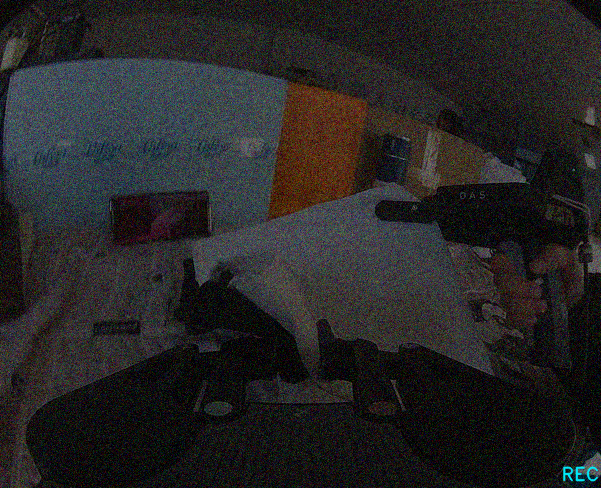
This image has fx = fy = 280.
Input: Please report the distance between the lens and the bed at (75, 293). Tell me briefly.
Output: Close to 0.213 m.
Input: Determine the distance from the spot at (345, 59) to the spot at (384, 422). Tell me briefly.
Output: Just about 4.847 m.
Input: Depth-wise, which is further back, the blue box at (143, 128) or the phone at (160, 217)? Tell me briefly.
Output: The phone is deeper.
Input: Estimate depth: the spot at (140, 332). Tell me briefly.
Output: The spot at (140, 332) sits about 0.200 m away.
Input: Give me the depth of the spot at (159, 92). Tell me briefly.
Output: Looks like 0.307 m.
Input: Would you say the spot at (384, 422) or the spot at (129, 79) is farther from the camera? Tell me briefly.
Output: It's the spot at (129, 79).
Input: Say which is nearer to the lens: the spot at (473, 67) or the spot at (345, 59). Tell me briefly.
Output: The spot at (473, 67) is nearer.
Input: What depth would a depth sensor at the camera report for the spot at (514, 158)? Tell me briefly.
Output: The camera is 4.428 m from the spot at (514, 158).
